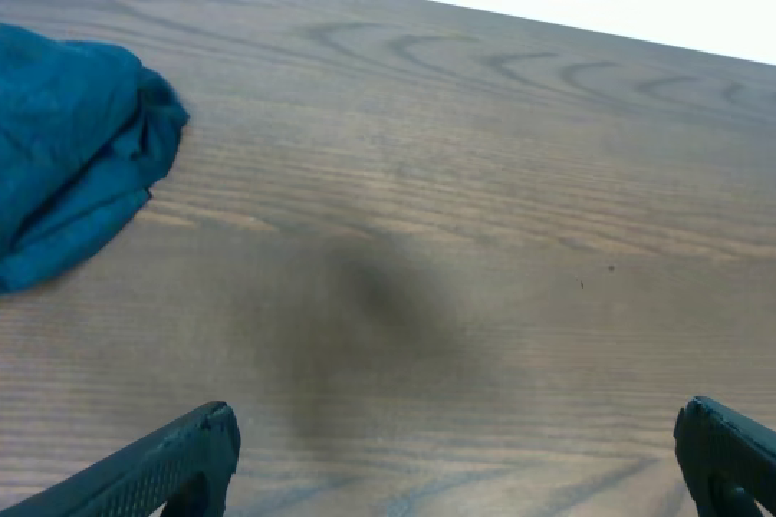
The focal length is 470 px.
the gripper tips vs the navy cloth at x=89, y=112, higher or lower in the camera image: Lower.
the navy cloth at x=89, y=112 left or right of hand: Left.
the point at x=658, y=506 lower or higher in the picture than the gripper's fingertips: Lower.
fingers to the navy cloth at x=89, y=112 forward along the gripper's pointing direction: 9.1 inches.
